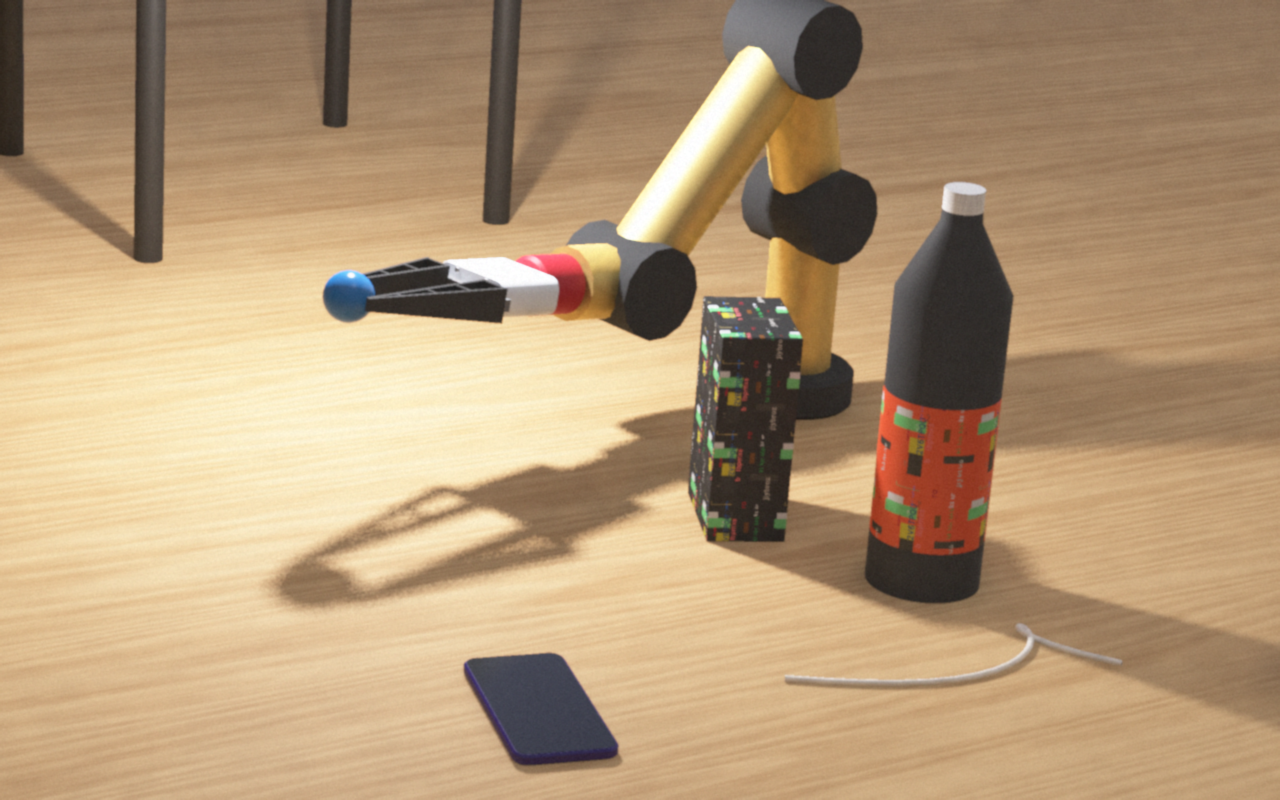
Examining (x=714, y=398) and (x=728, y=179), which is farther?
(x=728, y=179)

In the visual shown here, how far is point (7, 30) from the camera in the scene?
311.2 centimetres

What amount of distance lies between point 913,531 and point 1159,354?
2.205 ft

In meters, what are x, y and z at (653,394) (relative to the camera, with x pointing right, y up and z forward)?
(0.012, 0.005, 2.619)

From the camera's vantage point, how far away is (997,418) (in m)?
2.214

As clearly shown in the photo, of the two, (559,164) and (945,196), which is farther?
(559,164)

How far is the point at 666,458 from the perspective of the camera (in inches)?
97.57

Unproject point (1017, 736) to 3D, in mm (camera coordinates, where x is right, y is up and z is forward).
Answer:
(258, -230, 2041)

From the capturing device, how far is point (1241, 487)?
8.222ft

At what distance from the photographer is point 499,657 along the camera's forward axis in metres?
2.082

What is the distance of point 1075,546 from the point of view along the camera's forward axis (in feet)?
7.748

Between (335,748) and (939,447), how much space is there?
52.0 centimetres

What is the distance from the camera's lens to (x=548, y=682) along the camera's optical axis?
6.727 ft

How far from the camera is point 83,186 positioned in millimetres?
3078

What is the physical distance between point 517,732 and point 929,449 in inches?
16.14

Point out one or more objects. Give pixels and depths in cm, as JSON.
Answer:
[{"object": "ball", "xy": [347, 296], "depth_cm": 224.2}, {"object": "box", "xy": [744, 418], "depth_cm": 228.7}]

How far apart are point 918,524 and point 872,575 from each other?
0.065m

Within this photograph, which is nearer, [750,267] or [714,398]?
[714,398]
